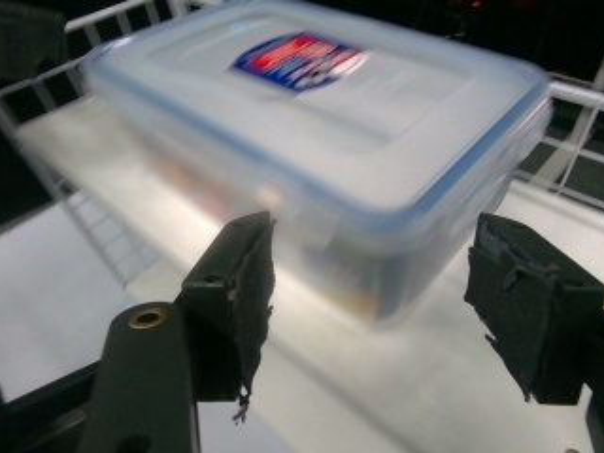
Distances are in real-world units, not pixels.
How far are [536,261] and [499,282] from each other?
0.011m

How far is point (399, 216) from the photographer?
13.6 centimetres

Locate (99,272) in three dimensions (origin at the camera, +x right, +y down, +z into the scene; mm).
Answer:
(-219, 50, 461)

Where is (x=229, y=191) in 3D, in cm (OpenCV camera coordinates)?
(-3.1, -1.5, 18.3)

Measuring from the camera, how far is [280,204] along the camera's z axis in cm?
16.1

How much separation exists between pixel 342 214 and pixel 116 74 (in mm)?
138

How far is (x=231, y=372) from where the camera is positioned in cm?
7.6

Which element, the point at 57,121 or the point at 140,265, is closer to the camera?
the point at 57,121

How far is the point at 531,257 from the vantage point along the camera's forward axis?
0.075 m

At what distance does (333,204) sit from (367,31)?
139mm

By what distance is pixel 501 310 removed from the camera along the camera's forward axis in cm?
8.4

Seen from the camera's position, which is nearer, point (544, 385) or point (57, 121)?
point (544, 385)

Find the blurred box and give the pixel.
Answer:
(319, 121)

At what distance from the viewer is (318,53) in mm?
216

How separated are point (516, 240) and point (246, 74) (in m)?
0.161

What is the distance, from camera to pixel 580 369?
70mm

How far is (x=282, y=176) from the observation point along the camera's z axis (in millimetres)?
154

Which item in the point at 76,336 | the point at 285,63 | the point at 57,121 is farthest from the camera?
the point at 76,336
